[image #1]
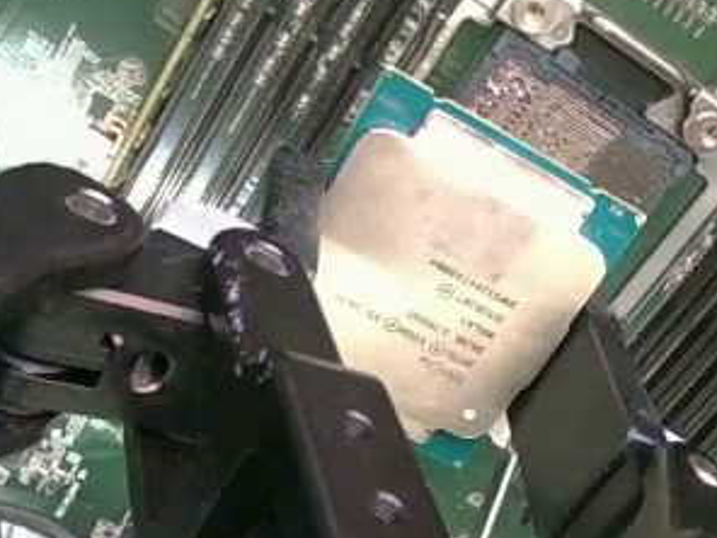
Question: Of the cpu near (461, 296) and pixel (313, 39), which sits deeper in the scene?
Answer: Pixel (313, 39).

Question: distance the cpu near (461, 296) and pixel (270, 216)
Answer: 1.3 inches.

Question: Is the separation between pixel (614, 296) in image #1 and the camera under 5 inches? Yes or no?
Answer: No.

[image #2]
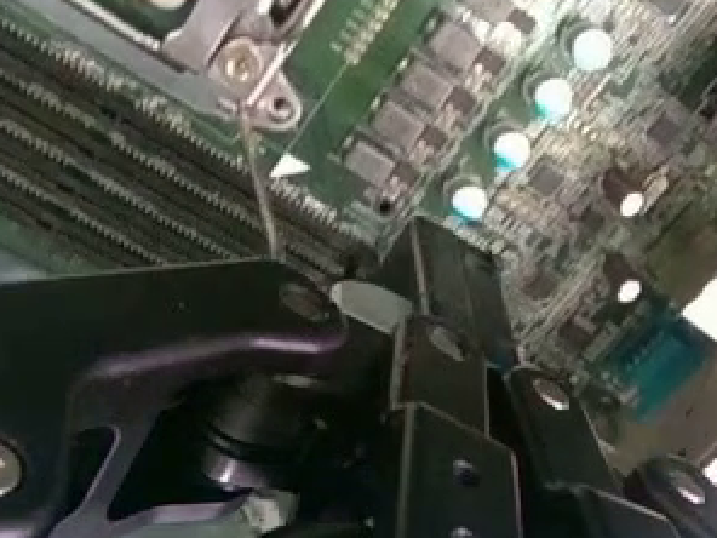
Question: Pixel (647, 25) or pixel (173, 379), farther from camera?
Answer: Pixel (647, 25).

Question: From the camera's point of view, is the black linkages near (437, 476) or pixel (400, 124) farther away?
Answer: Pixel (400, 124).

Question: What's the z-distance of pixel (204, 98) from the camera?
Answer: 8.3 inches.

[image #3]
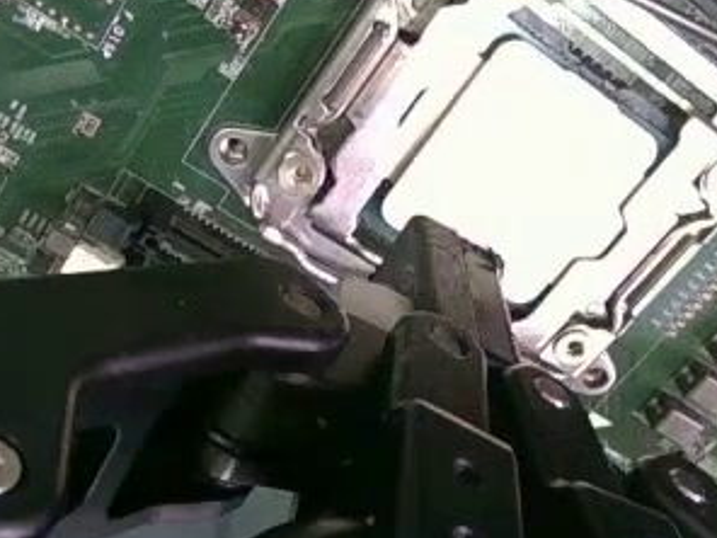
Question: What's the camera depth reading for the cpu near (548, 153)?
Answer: 7.3 inches.

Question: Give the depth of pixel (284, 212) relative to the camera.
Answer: 7.7 inches.

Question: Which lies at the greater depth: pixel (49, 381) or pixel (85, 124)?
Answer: Pixel (85, 124).

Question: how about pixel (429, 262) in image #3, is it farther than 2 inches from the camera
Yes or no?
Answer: Yes.

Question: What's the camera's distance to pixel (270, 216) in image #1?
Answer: 5.1 inches.

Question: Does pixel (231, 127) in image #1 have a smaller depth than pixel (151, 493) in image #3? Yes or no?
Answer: No.

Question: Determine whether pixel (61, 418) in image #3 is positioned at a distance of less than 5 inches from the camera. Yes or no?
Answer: Yes.

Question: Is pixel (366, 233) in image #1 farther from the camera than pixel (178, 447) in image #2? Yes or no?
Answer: Yes.

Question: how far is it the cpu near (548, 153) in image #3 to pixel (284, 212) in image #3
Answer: 2.1 inches.

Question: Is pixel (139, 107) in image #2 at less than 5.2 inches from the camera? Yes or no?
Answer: No.

